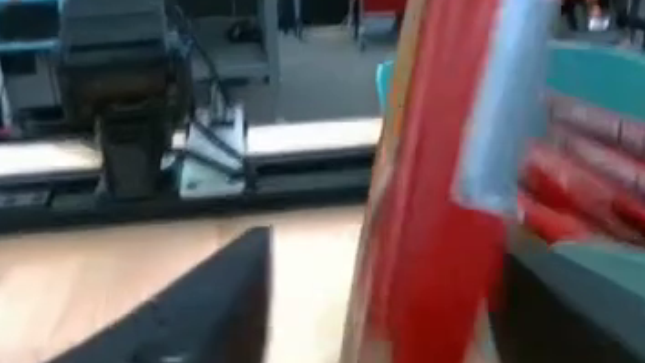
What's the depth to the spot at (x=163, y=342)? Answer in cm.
6.4 centimetres

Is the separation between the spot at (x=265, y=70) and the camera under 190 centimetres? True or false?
false

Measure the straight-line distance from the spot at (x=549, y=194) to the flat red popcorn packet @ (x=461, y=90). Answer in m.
0.242 metres

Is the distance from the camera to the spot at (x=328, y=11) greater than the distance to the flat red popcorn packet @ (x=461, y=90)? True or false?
true

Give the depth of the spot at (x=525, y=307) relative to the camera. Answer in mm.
87 millimetres

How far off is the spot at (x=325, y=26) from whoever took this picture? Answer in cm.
417.6 centimetres

